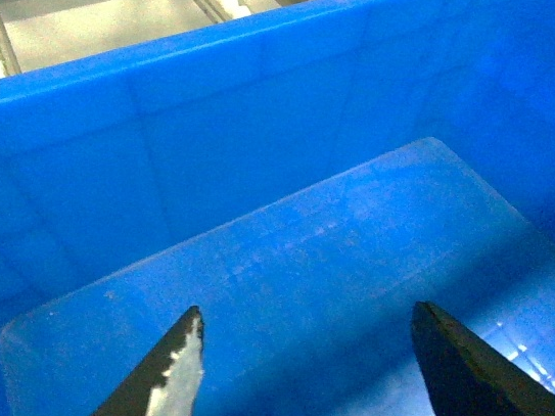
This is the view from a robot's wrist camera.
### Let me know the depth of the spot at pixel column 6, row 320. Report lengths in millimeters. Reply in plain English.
Relative to the camera, the spot at pixel column 6, row 320 sits at a depth of 261mm.

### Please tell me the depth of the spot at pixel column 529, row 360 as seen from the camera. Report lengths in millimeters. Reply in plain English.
The spot at pixel column 529, row 360 lies at roughly 286mm from the camera.

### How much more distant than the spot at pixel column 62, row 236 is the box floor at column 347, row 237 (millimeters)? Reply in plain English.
In this image, the box floor at column 347, row 237 is behind the spot at pixel column 62, row 236 by roughly 96mm.

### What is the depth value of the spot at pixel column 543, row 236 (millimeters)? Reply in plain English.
Relative to the camera, the spot at pixel column 543, row 236 sits at a depth of 344mm.

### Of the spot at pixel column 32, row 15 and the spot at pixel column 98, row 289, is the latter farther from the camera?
no

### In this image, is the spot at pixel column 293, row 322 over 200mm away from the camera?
yes

